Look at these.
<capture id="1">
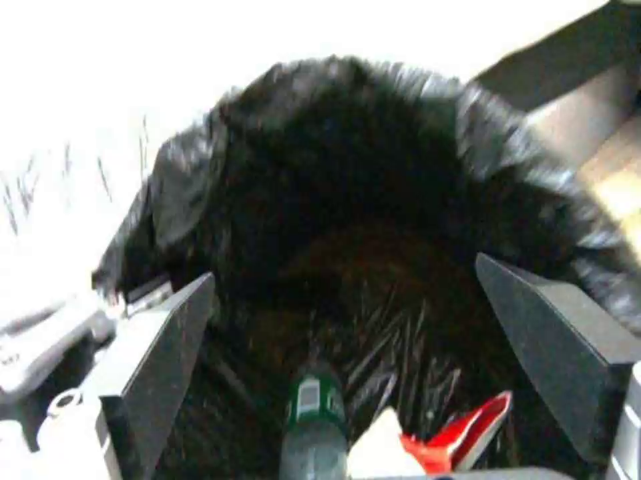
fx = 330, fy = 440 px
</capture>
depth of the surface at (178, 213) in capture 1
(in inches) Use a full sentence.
The camera sees the surface at (178, 213) in capture 1 at a depth of 7.5 in.
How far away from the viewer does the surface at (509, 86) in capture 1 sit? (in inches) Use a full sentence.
The surface at (509, 86) in capture 1 has a depth from the camera of 27.8 in.
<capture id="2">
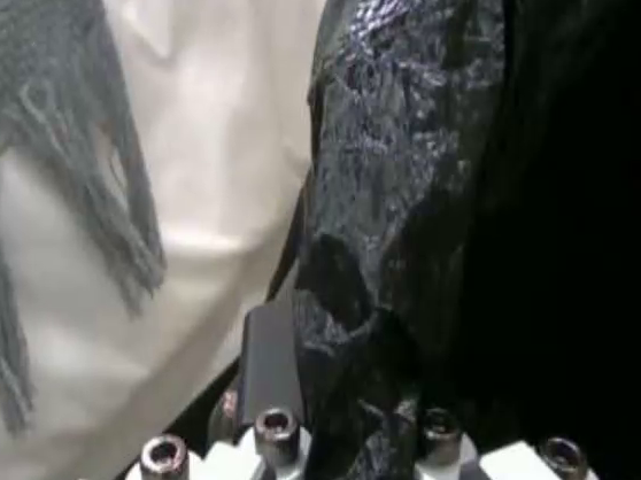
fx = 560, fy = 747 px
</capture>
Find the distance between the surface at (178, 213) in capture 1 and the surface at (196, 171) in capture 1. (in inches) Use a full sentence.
In the real scene, the surface at (178, 213) in capture 1 and the surface at (196, 171) in capture 1 are separated by 0.8 in, point to point.
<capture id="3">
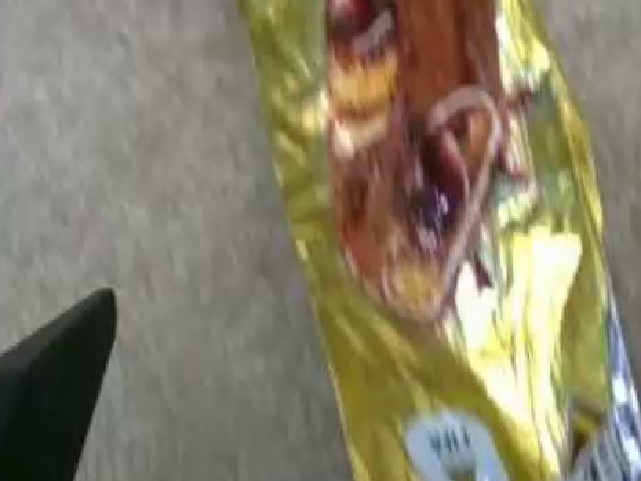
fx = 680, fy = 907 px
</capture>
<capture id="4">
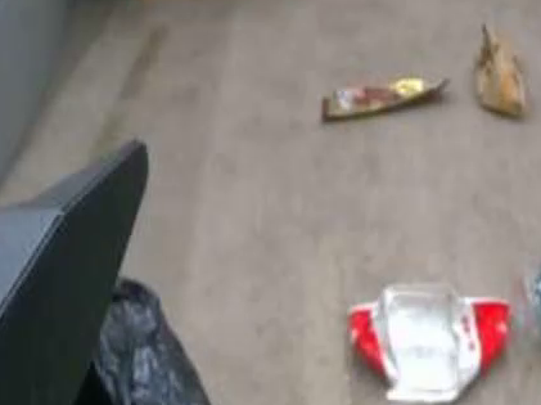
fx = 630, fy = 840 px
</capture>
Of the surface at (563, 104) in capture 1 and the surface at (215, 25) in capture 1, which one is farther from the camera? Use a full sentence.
Looking at the surface at (215, 25) in capture 1 and the surface at (563, 104) in capture 1, the one further back is the surface at (563, 104) in capture 1.
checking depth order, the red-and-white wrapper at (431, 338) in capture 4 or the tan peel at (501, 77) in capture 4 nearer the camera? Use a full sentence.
Of the red-and-white wrapper at (431, 338) in capture 4 and the tan peel at (501, 77) in capture 4, nearest the camera position is the red-and-white wrapper.
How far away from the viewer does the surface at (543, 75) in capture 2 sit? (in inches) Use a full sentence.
The surface at (543, 75) in capture 2 is at a depth of 5.2 in.
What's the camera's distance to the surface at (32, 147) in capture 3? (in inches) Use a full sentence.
The surface at (32, 147) in capture 3 appears at a camera distance of 7.8 in.
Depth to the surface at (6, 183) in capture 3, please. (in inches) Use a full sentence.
Relative to the camera, the surface at (6, 183) in capture 3 sits at a depth of 7.6 in.
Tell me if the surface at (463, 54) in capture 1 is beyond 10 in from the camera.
Yes.
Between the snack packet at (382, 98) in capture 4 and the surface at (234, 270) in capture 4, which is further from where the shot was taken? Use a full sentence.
Comparing how far the surface at (234, 270) in capture 4 and the snack packet at (382, 98) in capture 4 are from the camera, the farther is the snack packet at (382, 98) in capture 4.
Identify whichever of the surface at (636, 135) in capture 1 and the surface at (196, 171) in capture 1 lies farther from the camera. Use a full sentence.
Depth comparison of the surface at (636, 135) in capture 1 and the surface at (196, 171) in capture 1: the farther is the surface at (636, 135) in capture 1.
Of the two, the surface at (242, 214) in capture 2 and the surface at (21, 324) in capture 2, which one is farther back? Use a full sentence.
Of the surface at (242, 214) in capture 2 and the surface at (21, 324) in capture 2, the camera is farther from the surface at (242, 214) in capture 2.
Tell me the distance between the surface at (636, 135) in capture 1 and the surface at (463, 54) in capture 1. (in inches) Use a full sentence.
The surface at (463, 54) in capture 1 lies at a distance from the surface at (636, 135) in capture 1 of about 28.3 in.
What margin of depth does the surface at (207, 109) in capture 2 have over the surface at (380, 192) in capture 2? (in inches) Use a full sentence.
The camera's distance to the surface at (207, 109) in capture 2 is greater than its distance to the surface at (380, 192) in capture 2 by 8.8 in.
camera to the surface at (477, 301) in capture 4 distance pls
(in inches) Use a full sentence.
The scene depth at the surface at (477, 301) in capture 4 is 24.8 in.
